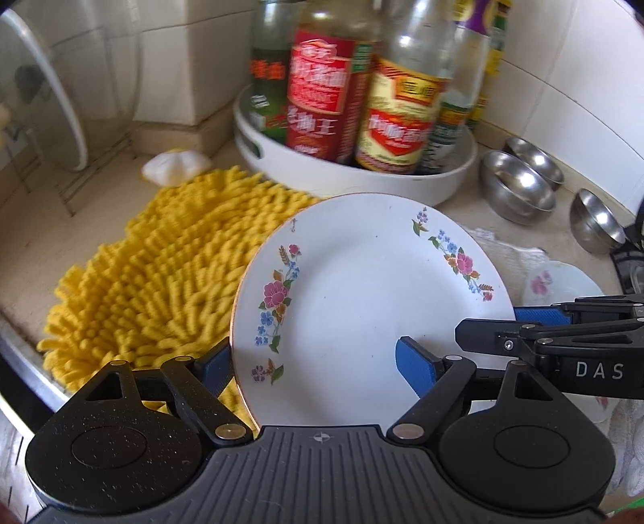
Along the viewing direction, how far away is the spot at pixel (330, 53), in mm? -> Close to 165 millimetres.
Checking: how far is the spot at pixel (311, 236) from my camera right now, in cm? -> The spot at pixel (311, 236) sits about 16.0 centimetres away.
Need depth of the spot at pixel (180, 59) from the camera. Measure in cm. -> Roughly 22.7 centimetres.
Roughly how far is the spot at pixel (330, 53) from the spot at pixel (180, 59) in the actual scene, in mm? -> 177 millimetres or so.
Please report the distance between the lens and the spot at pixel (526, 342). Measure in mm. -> The spot at pixel (526, 342) sits about 109 millimetres away.
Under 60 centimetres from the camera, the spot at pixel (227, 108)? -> Yes.
